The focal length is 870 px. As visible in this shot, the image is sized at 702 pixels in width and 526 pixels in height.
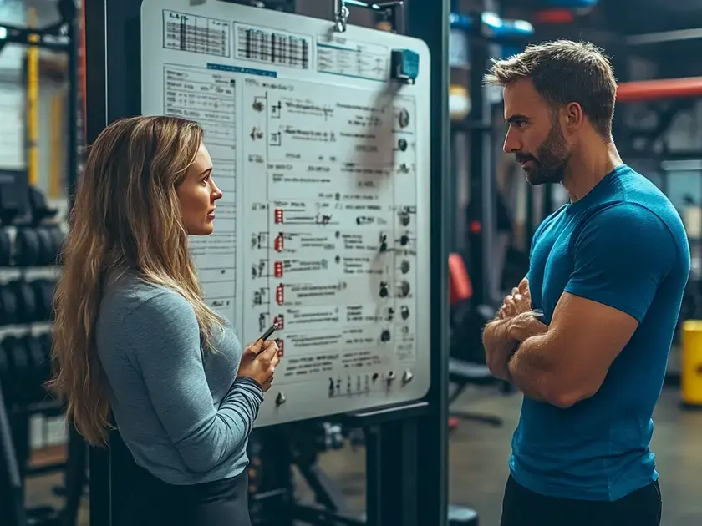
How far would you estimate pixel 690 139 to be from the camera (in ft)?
38.4

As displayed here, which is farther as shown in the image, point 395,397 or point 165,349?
point 395,397

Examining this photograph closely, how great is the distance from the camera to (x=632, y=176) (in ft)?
5.30

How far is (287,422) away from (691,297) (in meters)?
6.76

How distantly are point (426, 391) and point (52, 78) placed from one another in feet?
15.4

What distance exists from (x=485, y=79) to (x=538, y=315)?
0.49 metres

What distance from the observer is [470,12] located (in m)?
5.85

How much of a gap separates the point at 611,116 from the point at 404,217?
0.73 metres

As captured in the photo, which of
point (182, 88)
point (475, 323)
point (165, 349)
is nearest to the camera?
point (165, 349)

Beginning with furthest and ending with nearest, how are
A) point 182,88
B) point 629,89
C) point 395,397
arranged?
point 629,89 > point 395,397 > point 182,88

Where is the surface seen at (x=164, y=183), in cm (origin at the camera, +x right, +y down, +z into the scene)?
(-31, -13, 146)

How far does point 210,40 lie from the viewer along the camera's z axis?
6.15 ft

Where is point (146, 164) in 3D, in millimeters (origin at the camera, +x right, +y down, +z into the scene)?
(-339, -163, 1453)

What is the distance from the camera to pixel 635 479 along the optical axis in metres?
1.59

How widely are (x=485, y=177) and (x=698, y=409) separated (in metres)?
2.28

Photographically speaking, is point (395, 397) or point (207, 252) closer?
point (207, 252)

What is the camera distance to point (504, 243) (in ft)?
29.3

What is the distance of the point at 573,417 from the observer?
160cm

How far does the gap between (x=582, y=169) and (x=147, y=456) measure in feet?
3.14

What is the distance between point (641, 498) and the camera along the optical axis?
1597mm

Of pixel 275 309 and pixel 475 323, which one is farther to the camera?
pixel 475 323

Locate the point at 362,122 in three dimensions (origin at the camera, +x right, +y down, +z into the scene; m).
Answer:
(0.03, -0.35, 2.17)

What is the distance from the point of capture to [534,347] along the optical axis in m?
1.60
